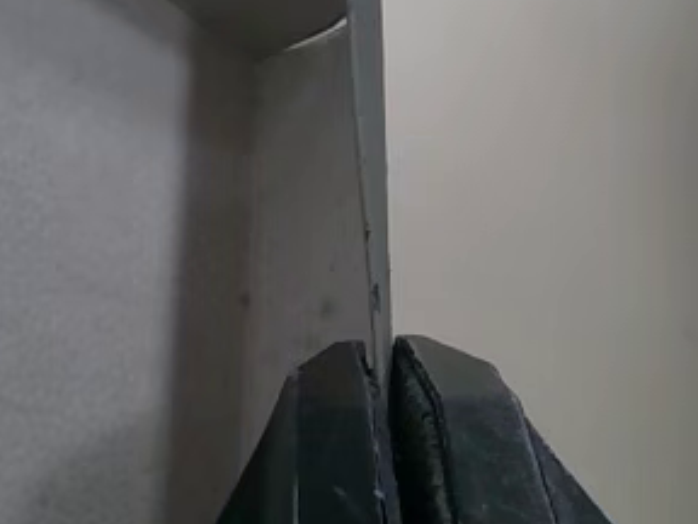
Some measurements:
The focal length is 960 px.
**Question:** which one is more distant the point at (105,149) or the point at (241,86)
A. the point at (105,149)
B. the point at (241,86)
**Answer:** B.

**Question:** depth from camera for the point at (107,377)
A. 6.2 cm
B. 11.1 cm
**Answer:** B.

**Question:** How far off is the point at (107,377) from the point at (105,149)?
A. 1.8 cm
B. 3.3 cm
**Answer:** B.

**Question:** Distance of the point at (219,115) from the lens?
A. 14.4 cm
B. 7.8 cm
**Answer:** A.

